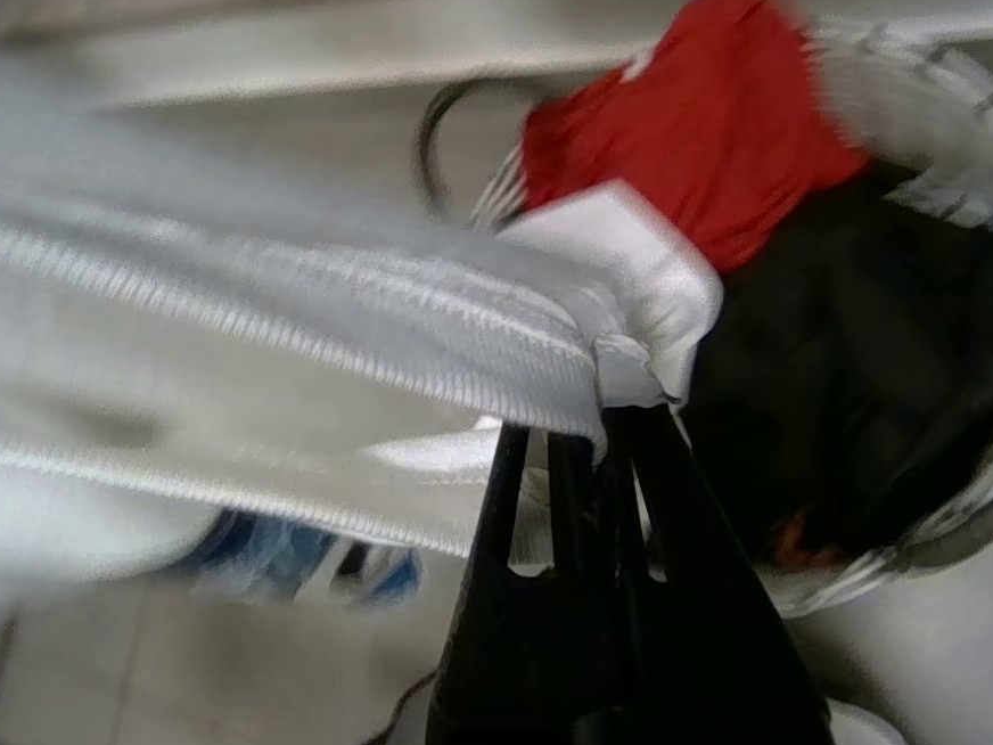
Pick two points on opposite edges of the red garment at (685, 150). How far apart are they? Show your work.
True size ~ 13.0 cm
Opposite edges: (634, 77), (756, 252)
Apparent size = sqrt((756 - 634)**2 + (252 - 77)**2) = 213 px
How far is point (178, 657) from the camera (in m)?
0.988
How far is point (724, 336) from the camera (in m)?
0.419
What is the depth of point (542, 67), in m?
0.780
